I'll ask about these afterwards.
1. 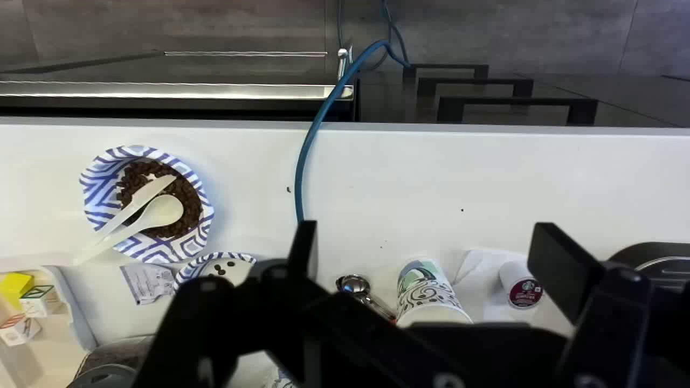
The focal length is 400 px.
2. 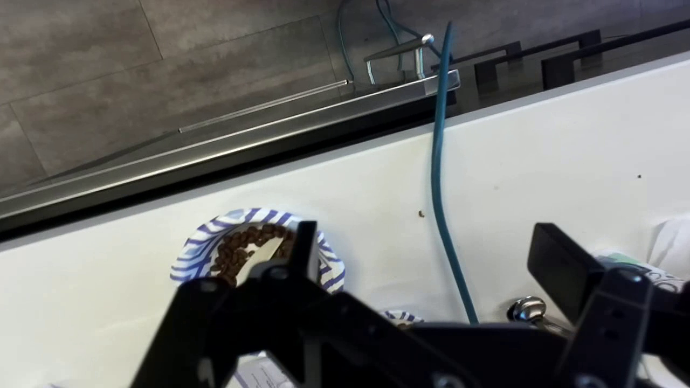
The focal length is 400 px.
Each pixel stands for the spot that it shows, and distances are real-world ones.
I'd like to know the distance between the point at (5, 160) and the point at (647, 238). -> 1589 mm
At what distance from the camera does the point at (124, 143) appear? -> 1214 mm
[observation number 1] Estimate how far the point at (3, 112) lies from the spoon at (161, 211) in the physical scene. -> 270 mm
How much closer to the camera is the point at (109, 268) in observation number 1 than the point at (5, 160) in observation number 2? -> 669 mm
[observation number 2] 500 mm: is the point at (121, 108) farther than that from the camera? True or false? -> true
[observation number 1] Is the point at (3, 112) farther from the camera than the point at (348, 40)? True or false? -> false
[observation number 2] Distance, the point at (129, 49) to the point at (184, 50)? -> 155 mm
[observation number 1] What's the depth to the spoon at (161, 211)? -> 484 mm
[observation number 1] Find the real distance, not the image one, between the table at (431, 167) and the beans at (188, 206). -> 300 mm
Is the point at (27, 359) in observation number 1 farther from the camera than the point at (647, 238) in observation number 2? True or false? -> true
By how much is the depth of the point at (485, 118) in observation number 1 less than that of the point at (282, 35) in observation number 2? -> 578 mm
